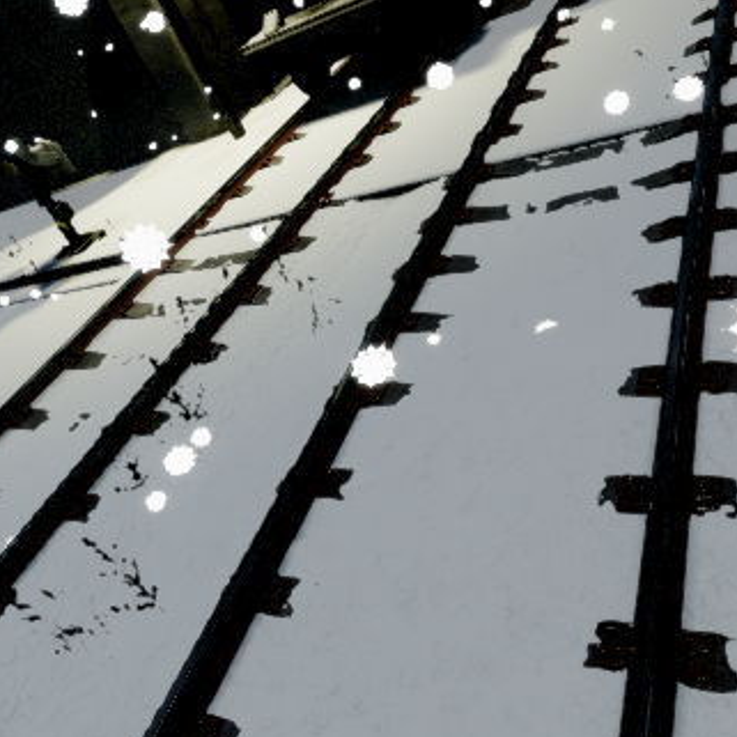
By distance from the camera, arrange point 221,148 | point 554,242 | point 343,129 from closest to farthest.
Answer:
point 554,242 → point 343,129 → point 221,148

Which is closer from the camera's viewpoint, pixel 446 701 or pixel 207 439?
pixel 446 701

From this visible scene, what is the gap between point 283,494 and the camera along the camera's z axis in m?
4.45

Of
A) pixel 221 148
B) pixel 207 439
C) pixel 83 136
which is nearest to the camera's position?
pixel 207 439

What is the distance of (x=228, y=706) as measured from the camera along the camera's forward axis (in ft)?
12.3

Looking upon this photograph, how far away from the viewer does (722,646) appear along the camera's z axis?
3.03 metres

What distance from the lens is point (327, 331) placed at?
243 inches

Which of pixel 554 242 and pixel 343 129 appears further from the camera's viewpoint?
pixel 343 129

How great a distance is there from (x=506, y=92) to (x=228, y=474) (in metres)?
5.32

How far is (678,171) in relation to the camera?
18.4ft

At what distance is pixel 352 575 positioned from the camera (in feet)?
13.3

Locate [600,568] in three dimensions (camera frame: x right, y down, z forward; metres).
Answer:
(1.02, 0.88, 3.48)

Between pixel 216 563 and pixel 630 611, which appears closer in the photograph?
pixel 630 611

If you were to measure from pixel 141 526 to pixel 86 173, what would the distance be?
12953mm

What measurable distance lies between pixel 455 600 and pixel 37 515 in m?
3.44

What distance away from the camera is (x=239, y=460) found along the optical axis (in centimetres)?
535

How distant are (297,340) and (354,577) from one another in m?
2.81

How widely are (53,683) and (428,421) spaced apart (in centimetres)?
280

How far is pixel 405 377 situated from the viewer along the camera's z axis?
522 centimetres

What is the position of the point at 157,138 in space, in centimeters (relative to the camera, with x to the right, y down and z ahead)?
(-439, -475, 1451)

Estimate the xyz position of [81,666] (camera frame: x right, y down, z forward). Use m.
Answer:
(-1.74, 1.78, 4.45)

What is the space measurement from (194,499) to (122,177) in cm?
1109

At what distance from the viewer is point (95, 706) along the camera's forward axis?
4108 millimetres
